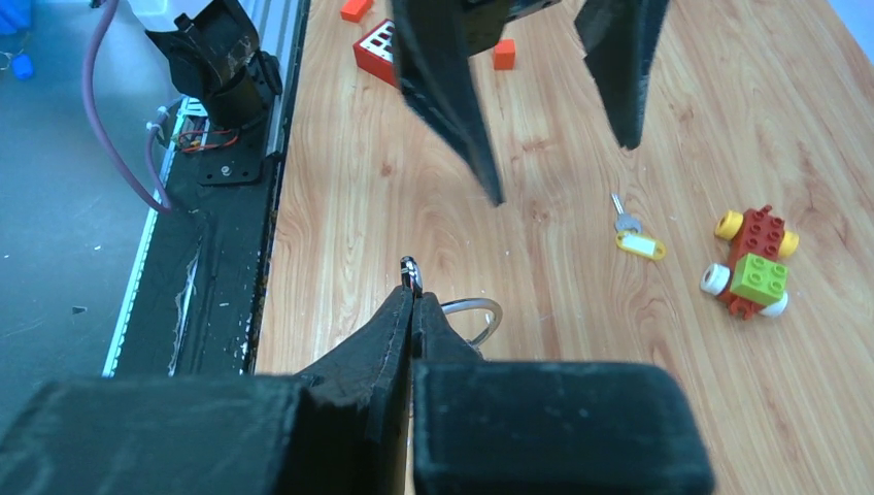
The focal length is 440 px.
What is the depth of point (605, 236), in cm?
44.0
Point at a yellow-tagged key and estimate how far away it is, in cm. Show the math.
Location: (632, 242)
Edges: (616, 237), (666, 253)
Size in the image = √((666 - 616)² + (253 - 237)²) = 52 px
True size ≈ 4.9 cm
Depth = focal length × true size / size in the image = 440 × 4.9 / 52 = 41.5 cm
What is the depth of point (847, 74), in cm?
52.5
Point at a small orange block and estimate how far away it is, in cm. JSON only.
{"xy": [502, 64], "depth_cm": 54.9}
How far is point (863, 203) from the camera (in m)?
0.445
